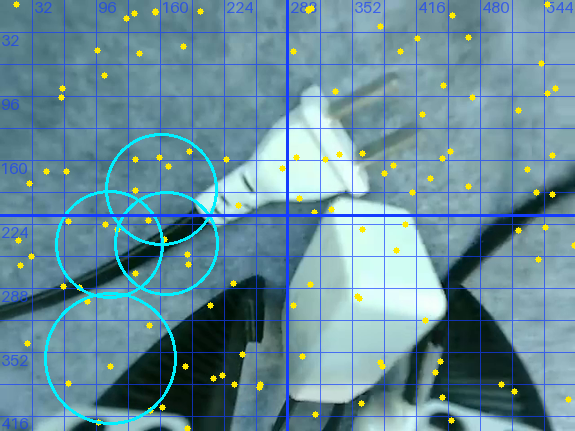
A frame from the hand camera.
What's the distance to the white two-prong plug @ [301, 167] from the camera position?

Depth: 7.2 centimeters.

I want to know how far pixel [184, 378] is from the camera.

About 8.5 centimeters.

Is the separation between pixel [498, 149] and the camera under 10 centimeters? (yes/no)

Yes

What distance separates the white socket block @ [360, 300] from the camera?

It's 7.0 centimeters away.

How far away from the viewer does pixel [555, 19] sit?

About 6.6 centimeters from the camera.

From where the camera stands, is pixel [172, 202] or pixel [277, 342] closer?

That would be pixel [172, 202].

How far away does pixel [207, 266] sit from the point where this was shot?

Roughly 9.8 centimeters.

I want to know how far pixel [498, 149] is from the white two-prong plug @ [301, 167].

It's about 3.9 centimeters.

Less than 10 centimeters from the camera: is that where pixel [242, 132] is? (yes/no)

Yes

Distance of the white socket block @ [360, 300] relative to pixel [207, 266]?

Somewhere around 4.3 centimeters.

